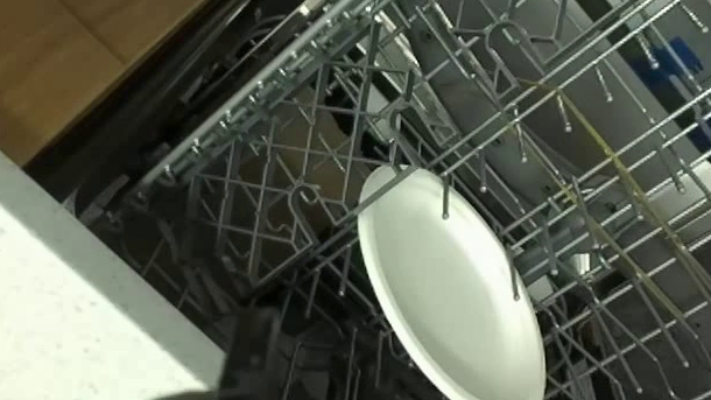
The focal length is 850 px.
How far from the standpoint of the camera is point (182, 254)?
51.9cm

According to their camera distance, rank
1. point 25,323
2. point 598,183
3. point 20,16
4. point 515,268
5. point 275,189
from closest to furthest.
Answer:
1. point 25,323
2. point 20,16
3. point 275,189
4. point 515,268
5. point 598,183

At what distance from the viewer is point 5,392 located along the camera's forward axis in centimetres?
37.1

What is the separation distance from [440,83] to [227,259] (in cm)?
21.6

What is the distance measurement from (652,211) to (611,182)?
0.035 meters

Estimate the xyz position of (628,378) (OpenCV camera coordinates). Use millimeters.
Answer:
(216, 142, 678)

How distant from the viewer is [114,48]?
0.515 meters

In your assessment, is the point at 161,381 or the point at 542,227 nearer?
the point at 161,381

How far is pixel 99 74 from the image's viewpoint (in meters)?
0.480

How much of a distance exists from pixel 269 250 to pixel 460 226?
137mm

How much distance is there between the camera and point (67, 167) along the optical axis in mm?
455

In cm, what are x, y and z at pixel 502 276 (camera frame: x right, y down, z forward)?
(9.8, 5.2, 57.4)

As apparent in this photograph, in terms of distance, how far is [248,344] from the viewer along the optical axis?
0.137 metres

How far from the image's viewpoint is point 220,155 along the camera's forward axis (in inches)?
20.09

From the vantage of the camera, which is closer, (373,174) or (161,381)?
(161,381)

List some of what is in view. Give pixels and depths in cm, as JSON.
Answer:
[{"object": "dishwasher rack", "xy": [345, 26], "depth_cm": 43.8}, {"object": "round white plate", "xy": [450, 294], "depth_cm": 53.9}]

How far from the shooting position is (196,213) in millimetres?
520

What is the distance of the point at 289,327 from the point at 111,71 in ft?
0.891
